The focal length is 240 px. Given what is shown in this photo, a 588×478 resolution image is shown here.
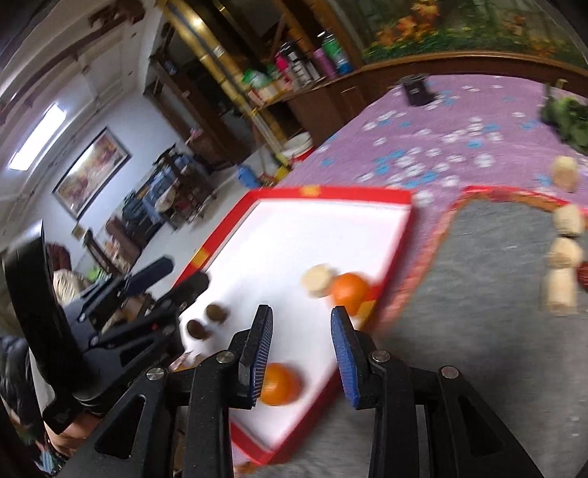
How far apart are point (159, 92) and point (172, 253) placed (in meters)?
3.60

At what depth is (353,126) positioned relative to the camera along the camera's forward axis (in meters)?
0.45

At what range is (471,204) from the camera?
17.9cm

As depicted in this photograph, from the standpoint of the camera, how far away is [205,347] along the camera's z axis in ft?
0.75

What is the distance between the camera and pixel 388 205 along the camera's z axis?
0.771 feet

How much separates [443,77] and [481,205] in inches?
21.67

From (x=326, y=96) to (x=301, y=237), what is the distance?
1400 mm

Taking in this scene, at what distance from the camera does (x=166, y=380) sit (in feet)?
0.20

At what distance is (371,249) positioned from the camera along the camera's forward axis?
0.21 m

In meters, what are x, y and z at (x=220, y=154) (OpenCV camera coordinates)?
(-1.274, -1.488, 3.805)

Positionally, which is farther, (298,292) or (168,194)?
(168,194)

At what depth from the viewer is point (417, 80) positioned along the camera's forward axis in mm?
347

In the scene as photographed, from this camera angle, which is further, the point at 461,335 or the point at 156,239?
the point at 156,239

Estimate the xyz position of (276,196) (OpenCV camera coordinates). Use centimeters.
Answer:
(-2.7, -6.5, 35.7)

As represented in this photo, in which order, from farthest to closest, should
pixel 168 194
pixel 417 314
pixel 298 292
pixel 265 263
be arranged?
pixel 168 194, pixel 265 263, pixel 298 292, pixel 417 314

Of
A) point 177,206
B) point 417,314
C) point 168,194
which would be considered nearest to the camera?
point 417,314

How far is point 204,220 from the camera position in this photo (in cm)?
289.4

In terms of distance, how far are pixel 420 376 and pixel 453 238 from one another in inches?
5.84

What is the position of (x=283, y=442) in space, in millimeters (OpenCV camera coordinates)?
(-7, 127, 107)

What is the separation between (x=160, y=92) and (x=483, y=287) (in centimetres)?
553.3

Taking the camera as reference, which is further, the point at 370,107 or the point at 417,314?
the point at 370,107

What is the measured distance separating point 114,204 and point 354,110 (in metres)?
4.67

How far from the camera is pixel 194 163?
3479 millimetres
